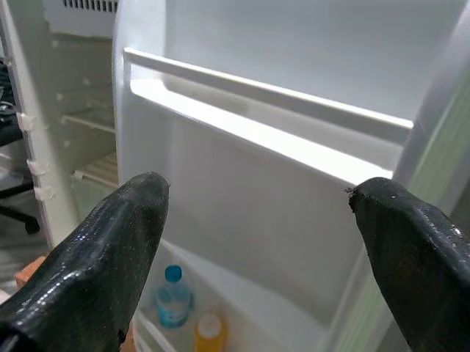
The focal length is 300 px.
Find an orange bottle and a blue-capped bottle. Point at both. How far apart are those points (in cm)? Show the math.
Orange bottle: pixel (209, 334), depth ≈ 47.8 cm
Blue-capped bottle: pixel (173, 298), depth ≈ 52.2 cm
Gap across the image ≈ 7.8 cm
Depth gap = 52.2 - 47.8 = 4.4 cm
Total distance = sqrt(gap across the image^2 + depth gap^2) = sqrt(7.8^2 + 4.4^2) = 9.0 cm
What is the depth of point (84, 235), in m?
0.06
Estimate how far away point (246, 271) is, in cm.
39.3
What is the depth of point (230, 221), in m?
0.41
